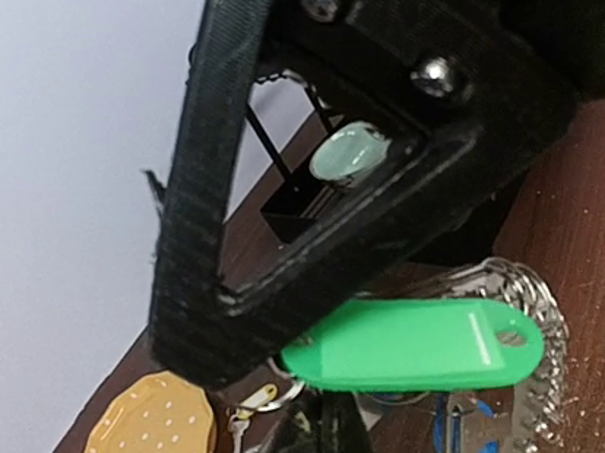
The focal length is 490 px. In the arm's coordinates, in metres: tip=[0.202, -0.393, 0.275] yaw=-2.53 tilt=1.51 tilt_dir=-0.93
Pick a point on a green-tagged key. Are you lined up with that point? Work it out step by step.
Green-tagged key: pixel (379, 344)
Where the gripper would land, going straight down: (321, 408)
Error right in the image ≈ 0.019 m
Error up in the image ≈ 0.000 m
Image right, in the arm's axes = (cos(yaw), sin(yaw)) = (cos(-2.53), sin(-2.53)) = (-0.819, -0.574)
Image up, in the arm's axes = (-sin(yaw), cos(yaw)) = (0.574, -0.819)
Move = error right × image right + error up × image up = 0.019 × (-0.819, -0.574) + 0.000 × (0.574, -0.819) = (-0.016, -0.011) m
New position = tip + move = (0.202, -0.393) + (-0.016, -0.011) = (0.186, -0.404) m
Length of the move = √((-0.016)² + (-0.011)²) = 0.019 m
Lined up (within 0.02 m)? 0.019 < 0.02, so yes
